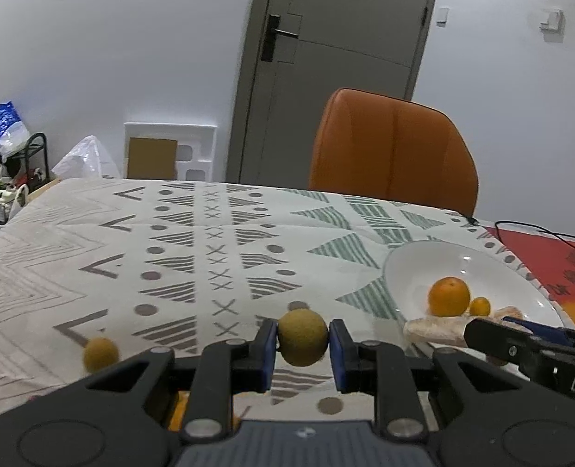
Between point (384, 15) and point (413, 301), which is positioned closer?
point (413, 301)

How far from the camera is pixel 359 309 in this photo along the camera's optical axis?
29.6 centimetres

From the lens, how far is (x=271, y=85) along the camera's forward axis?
5.033 ft

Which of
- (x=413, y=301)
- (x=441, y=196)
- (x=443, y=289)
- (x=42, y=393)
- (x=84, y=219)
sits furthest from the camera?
(x=441, y=196)

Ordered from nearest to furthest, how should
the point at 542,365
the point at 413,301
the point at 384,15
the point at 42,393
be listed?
the point at 542,365 < the point at 42,393 < the point at 413,301 < the point at 384,15

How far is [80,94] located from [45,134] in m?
0.30

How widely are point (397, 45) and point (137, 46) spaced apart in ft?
4.17

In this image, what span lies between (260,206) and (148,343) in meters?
0.26

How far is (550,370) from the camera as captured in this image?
0.11 m

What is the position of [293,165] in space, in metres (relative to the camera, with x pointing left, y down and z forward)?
(-0.028, -0.349, 1.746)

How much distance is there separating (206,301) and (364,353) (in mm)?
189

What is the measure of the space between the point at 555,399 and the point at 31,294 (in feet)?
1.10

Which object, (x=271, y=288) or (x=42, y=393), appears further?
(x=271, y=288)

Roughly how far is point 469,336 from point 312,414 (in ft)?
0.36

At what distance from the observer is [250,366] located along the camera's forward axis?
0.10 meters

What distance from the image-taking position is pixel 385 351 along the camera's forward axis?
96mm

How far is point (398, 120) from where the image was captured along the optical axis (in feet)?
2.60

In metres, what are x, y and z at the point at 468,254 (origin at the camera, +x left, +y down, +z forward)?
(-0.207, 0.023, 0.357)

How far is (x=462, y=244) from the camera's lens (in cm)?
45.9

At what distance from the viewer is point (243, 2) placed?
1.31 meters

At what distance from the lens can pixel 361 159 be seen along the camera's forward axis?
2.465ft

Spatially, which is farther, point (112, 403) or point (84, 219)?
point (84, 219)

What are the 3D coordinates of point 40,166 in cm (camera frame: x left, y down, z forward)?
(130.9, -36.5, 145.6)
